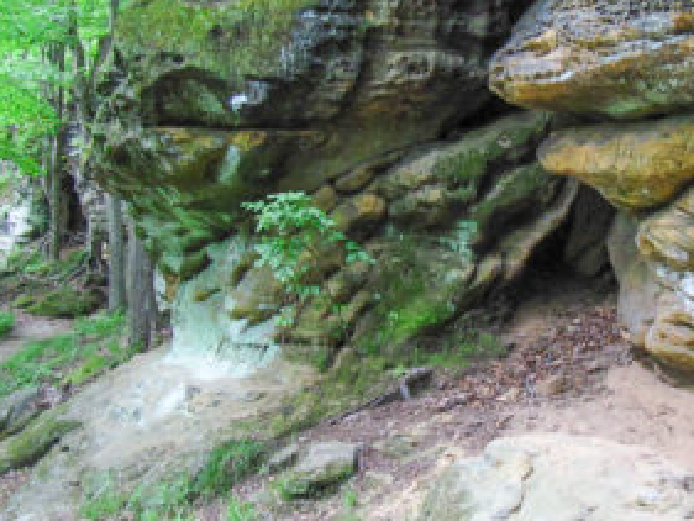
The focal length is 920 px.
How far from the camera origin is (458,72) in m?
9.60

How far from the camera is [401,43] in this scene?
9545mm

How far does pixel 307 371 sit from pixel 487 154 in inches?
117

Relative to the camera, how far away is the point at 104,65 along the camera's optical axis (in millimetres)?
10737

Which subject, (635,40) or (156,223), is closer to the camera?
(635,40)

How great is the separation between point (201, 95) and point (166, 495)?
3.96 metres

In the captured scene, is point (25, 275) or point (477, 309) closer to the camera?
point (477, 309)

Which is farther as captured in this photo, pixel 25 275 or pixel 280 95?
pixel 25 275

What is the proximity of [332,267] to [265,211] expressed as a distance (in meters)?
1.09

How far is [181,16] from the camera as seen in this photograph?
9.84 metres

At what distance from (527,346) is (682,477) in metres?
4.05

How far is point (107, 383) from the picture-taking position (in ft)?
38.8

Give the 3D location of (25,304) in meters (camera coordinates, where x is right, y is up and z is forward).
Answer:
(-7.09, -0.97, 22.68)

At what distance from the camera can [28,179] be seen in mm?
27909

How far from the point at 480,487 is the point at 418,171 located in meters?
4.27

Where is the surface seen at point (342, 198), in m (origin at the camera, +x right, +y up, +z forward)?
(-0.01, 0.68, 10.11)

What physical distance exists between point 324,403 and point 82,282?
1434 cm

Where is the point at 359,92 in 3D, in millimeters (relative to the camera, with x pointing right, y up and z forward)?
(164, 1756, 9652)

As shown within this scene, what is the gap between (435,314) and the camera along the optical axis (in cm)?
969

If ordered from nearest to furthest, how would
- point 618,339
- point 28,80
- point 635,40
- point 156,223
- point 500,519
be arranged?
1. point 500,519
2. point 635,40
3. point 618,339
4. point 156,223
5. point 28,80

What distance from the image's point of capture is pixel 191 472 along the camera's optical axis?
9248 millimetres

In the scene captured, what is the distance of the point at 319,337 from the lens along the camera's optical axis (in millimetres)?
10058

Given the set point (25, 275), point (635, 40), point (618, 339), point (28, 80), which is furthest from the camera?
point (25, 275)
